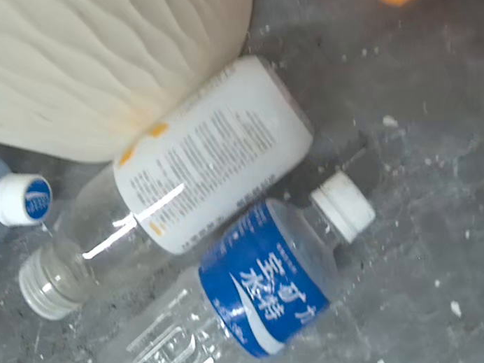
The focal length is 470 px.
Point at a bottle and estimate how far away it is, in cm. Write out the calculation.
Position in the image: (233, 138)
Edge pixels: (28, 304), (289, 94)
Apparent size = sqrt((289 - 28)**2 + (304 - 94)**2) = 335 px
Actual size ~ 18.6 cm
Distance = focal length * actual size / apparent size = 470 * 18.6 / 335 = 26.1 cm
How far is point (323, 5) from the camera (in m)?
0.324
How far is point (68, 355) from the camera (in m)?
0.308
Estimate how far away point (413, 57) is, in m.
0.298
